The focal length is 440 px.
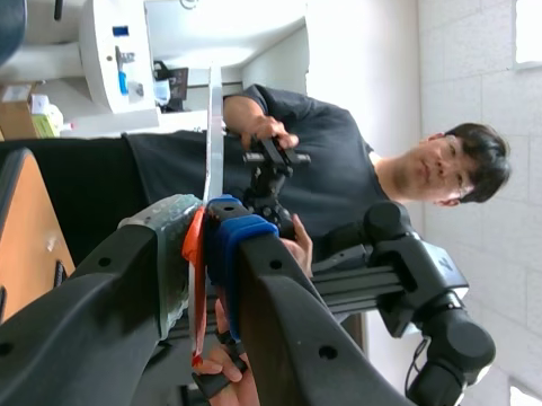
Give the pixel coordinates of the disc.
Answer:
(213, 137)

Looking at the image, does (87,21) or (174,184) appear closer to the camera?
(174,184)

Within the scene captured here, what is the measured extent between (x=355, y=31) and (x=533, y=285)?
161.3 cm

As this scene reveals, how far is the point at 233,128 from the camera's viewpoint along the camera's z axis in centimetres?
94.8

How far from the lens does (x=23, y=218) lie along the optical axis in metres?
0.624

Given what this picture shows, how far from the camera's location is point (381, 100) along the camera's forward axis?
2.640 m

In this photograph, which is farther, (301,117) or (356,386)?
(301,117)

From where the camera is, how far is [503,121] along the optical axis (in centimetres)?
210.8

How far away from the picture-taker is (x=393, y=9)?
8.388 feet

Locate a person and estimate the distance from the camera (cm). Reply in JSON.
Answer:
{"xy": [330, 169], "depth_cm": 107.6}

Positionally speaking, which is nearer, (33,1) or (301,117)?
(301,117)

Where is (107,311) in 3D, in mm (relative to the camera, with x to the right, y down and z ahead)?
(-29, 19, 77)

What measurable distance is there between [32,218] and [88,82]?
63.22 inches

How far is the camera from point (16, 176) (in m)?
0.601

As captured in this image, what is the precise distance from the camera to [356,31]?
8.349ft

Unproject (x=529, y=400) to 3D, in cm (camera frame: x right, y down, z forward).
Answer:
(123.2, 94.7, 216.0)

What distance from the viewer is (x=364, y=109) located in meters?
2.635

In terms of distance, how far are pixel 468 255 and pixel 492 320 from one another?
35.5 centimetres

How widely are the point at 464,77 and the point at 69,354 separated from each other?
255.4cm
